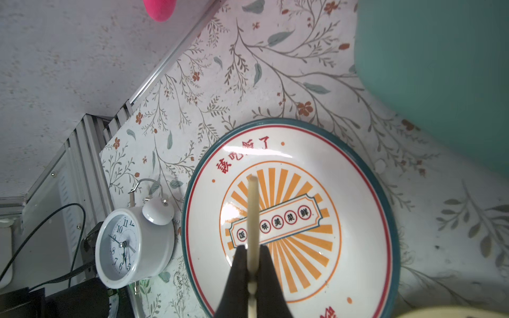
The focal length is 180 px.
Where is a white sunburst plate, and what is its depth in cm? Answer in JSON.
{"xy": [386, 220], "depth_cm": 13.2}
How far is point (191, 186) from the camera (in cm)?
20.5
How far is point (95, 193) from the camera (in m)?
0.319
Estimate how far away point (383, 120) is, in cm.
15.9
